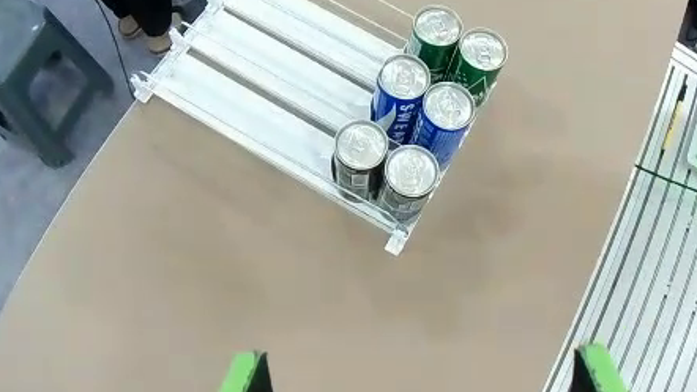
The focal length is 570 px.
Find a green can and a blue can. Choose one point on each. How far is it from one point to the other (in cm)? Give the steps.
Green can: pixel (481, 55), depth ≈ 57.3 cm
Blue can: pixel (406, 76), depth ≈ 55.0 cm
Offset in the image plane ≈ 8.1 cm
Depth offset = 57.3 - 55.0 = 2.3 cm
Straight-line distance = √(offset in the image plane² + depth offset²) = √(8.1² + 2.3²) = 8.4 cm
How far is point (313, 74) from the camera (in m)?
0.684
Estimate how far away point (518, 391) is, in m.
0.609
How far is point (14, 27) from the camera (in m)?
1.132
